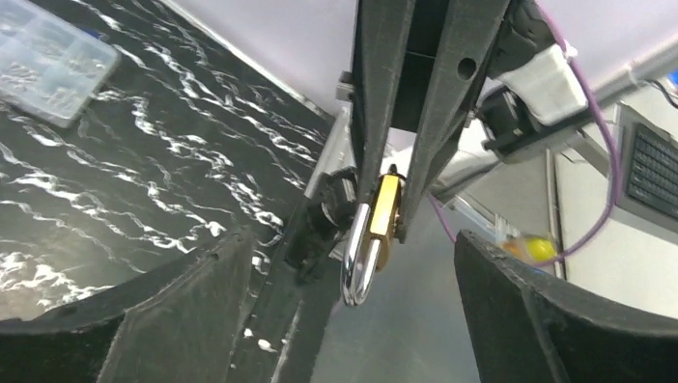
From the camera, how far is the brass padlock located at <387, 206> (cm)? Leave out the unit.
17.8
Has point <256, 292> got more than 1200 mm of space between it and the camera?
no
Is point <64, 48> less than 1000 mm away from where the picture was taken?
yes
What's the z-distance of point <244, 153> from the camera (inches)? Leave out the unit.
28.1
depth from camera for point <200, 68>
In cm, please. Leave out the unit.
73.7
